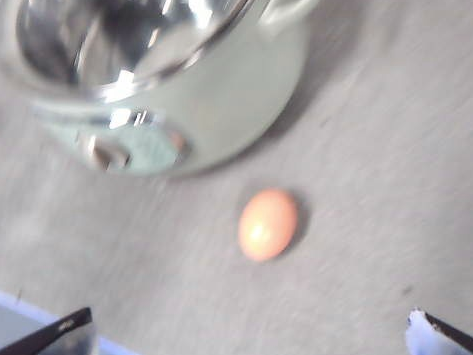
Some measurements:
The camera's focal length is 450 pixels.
* **wrist-cam TCP alignment to the pot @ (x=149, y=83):** Left by 67 millimeters, up by 57 millimeters.
* **the egg forward distance from tips along the approach axis:** 215 millimeters.
* **the egg left or right of hand:** Right.
* **the pot along-axis offset from the jaw tips:** 191 millimeters.
